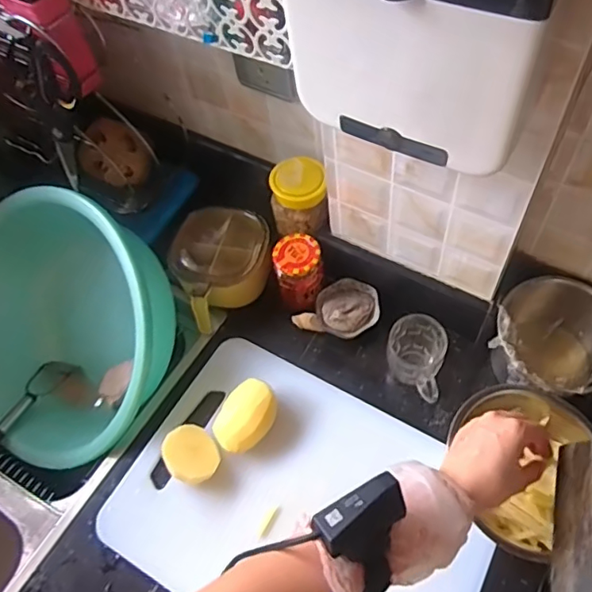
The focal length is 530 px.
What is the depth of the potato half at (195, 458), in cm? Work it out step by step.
Edge pixels: (192, 424), (192, 485)
Actual size ~ 7.6 cm
Size in pixels = 485 - 424 = 61 px
Distance from the camera = focal length * actual size / size in pixels = 530 * 7.6 / 61 = 66.0 cm
